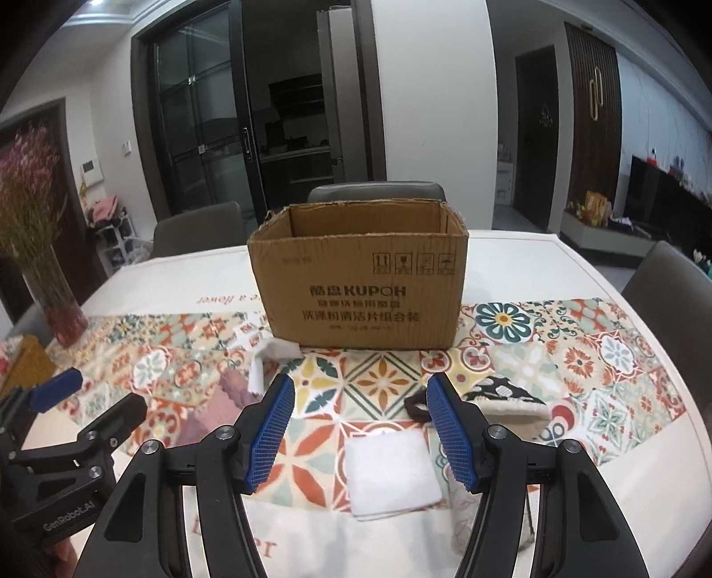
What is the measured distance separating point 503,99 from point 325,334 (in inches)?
154.82

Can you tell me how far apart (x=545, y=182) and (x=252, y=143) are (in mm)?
2780

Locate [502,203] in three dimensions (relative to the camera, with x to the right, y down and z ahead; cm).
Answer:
(188.9, -136.7, 312.5)

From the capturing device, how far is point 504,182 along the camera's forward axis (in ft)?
9.67

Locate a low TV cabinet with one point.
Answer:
(610, 240)

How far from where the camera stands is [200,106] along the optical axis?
3.691 ft

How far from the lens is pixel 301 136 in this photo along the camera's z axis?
10.143ft

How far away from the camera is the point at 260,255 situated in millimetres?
280

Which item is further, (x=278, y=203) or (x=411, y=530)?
(x=278, y=203)

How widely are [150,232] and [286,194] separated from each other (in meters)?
2.03

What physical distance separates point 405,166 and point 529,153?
7.812ft

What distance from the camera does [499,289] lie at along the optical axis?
0.43m

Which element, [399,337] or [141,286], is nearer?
[399,337]

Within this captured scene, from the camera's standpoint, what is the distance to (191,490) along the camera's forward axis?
0.649ft

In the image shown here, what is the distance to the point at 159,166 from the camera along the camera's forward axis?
1.33 metres

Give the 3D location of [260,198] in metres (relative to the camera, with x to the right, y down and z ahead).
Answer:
(-0.609, -0.656, 1.499)

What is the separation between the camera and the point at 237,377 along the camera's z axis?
31.7 cm

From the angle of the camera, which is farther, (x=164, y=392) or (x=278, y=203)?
(x=278, y=203)

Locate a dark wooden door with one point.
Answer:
(594,129)

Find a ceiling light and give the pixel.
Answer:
(94,2)
